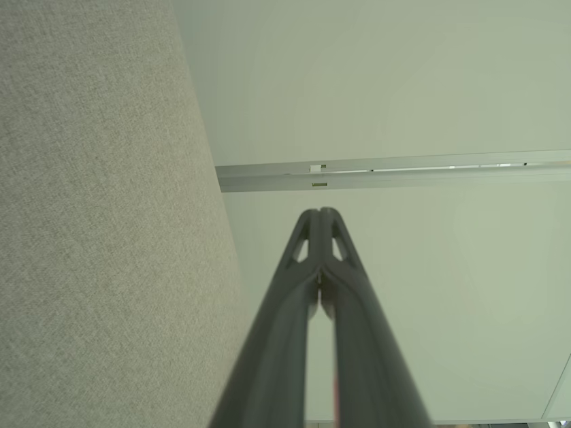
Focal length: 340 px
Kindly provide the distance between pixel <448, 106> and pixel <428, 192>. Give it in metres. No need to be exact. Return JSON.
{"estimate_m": 0.19}
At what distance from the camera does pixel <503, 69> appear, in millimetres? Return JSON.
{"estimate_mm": 569}
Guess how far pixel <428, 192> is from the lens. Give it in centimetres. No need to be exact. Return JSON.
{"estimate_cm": 71}
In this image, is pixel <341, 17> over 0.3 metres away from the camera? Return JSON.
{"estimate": true}
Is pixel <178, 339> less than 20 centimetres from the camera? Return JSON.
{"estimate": false}
